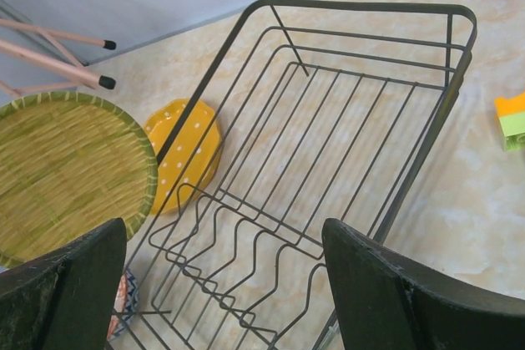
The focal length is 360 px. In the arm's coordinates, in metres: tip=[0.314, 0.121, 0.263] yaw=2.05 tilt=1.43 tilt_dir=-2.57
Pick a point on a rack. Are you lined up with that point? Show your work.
Rack: at (335, 102)
Spot straight below the gripper: (377, 313)
Offset right in the picture ≈ 0.003 m
Offset up in the picture ≈ 0.244 m
Picture right, in the arm's axes = (cos(yaw), sin(yaw)) = (cos(2.05), sin(2.05)) = (-0.461, 0.887)
Picture up, in the arm's axes = (-sin(yaw), cos(yaw)) = (-0.887, -0.461)
Move = offset right × picture right + offset up × picture up = 0.003 × (-0.461, 0.887) + 0.244 × (-0.887, -0.461) = (-0.218, -0.110) m
New position = tip + move = (0.314, 0.121) + (-0.218, -0.110) = (0.096, 0.011) m
Length of the move = √((-0.218)² + (-0.110)²) = 0.244 m
Lined up (within 0.02 m)? 0.244 ≥ 0.02, so no
